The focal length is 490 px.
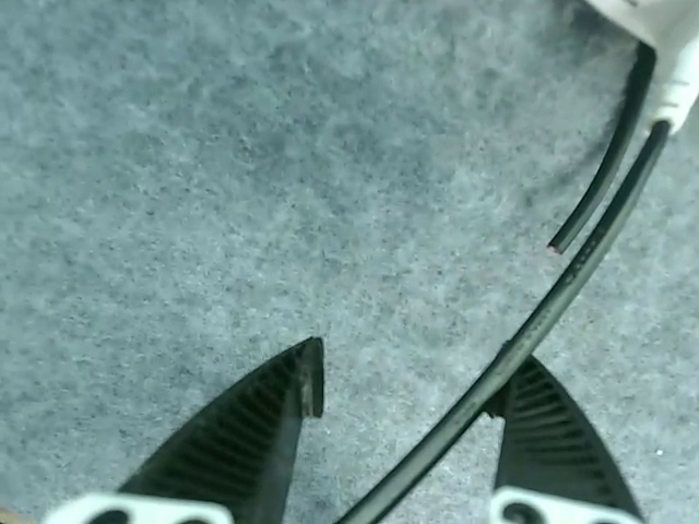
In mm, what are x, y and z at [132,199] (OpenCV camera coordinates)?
(-73, -20, 157)

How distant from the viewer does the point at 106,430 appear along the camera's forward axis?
0.174 metres

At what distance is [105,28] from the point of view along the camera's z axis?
0.481ft

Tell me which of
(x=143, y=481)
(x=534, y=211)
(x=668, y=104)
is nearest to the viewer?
(x=143, y=481)

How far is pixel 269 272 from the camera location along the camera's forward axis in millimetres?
164

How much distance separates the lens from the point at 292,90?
5.97 inches

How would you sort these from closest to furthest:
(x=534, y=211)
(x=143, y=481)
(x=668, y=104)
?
(x=143, y=481)
(x=668, y=104)
(x=534, y=211)

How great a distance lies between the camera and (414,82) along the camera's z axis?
152mm

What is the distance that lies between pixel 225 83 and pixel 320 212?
0.159 feet

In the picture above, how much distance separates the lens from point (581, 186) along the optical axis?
160 mm

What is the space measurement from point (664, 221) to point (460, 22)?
93mm

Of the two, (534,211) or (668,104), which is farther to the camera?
(534,211)

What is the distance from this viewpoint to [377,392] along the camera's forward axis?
0.565ft

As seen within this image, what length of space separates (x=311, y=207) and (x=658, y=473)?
16.1 cm

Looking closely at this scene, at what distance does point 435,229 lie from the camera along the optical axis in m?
0.161

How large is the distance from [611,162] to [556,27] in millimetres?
45

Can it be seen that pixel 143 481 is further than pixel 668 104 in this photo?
No

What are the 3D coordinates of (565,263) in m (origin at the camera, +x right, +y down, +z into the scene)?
(0.068, 0.000, 0.165)

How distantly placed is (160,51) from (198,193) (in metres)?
0.043

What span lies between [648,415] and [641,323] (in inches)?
1.40

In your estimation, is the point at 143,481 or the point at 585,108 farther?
the point at 585,108

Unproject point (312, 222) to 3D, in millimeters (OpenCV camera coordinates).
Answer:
(-16, -13, 160)

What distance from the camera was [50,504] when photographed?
0.179m
